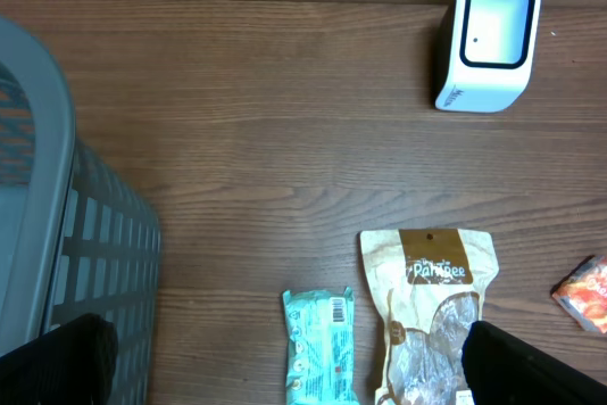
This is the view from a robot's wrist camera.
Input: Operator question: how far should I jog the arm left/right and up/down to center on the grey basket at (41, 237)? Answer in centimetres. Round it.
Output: About 9 cm left and 0 cm up.
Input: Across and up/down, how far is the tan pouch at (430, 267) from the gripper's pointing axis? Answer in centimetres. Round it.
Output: Go 15 cm right and 16 cm down.
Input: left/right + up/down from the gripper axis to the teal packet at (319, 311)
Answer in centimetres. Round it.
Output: It's 4 cm right and 20 cm down.
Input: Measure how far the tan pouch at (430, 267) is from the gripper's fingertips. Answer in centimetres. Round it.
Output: It measures 33 cm.
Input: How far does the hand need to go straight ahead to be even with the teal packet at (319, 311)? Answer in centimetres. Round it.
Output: About 24 cm.
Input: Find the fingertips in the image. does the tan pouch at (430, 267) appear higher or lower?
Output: In the image, the tan pouch at (430, 267) appears higher than the fingertips.
